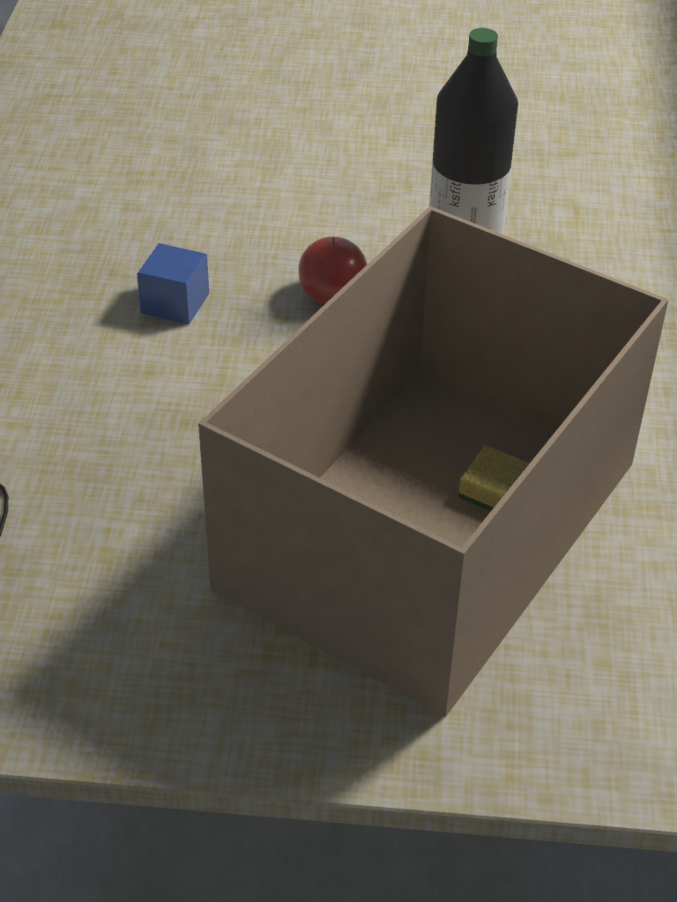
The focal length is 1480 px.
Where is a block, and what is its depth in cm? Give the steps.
Position in the image: (173, 283)
Edge pixels: (165, 318), (180, 248)
Span in pixels = sqrt((180 - 165)**2 + (318 - 248)**2) = 72 px
Real span ~ 8.1 cm
Distance from the camera = focal length * real span / span in pixels = 1480 * 8.1 / 72 = 166.5 cm
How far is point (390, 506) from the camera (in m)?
1.486
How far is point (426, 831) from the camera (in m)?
2.131
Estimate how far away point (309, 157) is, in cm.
192.8
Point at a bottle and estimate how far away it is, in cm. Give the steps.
Position in the image: (474, 136)
Edge pixels: (434, 124), (514, 133)
Span in pixels = sqrt((514 - 434)**2 + (133 - 124)**2) = 81 px
Real span ~ 8.6 cm
Distance from the camera = focal length * real span / span in pixels = 1480 * 8.6 / 81 = 157.1 cm
